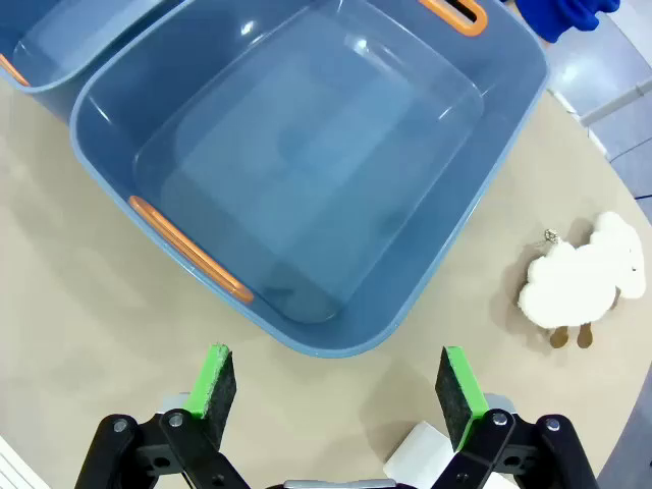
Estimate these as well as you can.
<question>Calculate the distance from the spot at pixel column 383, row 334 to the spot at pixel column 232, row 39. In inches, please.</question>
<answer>9.1 in</answer>
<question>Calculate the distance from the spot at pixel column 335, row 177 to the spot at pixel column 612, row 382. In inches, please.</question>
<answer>14.0 in</answer>
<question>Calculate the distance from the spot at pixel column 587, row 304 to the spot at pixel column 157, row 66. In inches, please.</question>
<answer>14.6 in</answer>
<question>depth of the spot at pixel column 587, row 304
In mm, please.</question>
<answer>262 mm</answer>
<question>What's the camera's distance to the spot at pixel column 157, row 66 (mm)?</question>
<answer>195 mm</answer>
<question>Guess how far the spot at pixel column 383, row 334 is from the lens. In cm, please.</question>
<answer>15.6 cm</answer>
